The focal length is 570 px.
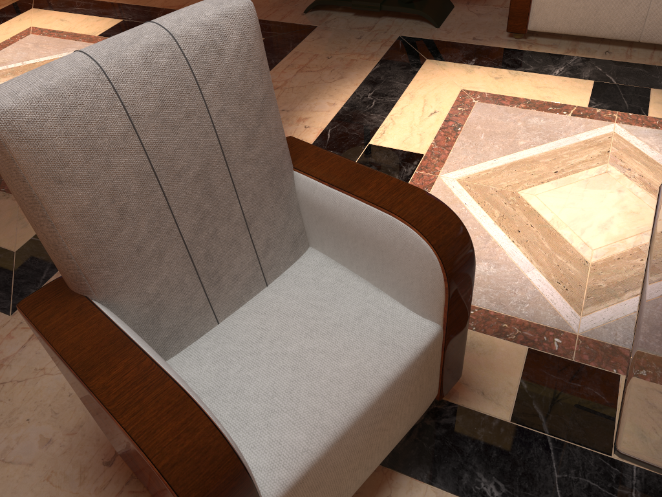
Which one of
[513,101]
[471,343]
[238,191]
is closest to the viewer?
[238,191]

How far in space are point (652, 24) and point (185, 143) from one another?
8.23 ft

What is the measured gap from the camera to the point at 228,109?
3.67 ft

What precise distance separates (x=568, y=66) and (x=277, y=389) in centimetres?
233

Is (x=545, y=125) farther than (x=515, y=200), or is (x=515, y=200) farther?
(x=545, y=125)

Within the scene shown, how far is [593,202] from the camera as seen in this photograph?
2029 mm

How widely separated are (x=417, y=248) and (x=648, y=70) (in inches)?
84.6

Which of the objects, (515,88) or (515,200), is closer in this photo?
(515,200)

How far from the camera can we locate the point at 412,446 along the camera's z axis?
55.8 inches

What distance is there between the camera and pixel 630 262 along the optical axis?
181 cm

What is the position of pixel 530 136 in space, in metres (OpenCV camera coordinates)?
(0.82, -0.36, 2.36)

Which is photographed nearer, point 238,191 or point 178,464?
point 178,464

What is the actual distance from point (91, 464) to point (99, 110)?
962 mm

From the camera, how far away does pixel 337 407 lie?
1110mm

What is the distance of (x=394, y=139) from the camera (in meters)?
2.42

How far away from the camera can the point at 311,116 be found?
2.61 meters

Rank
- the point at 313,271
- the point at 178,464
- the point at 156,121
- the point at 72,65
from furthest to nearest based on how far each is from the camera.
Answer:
1. the point at 313,271
2. the point at 156,121
3. the point at 72,65
4. the point at 178,464

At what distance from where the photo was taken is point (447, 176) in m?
2.20

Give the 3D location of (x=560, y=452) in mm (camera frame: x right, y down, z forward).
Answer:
(552, 546, 1379)

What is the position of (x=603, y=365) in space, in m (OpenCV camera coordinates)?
(0.73, 0.38, 1.54)

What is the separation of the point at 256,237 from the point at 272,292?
14 centimetres

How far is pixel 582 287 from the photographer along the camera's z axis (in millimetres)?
1749

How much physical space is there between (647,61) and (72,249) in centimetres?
275
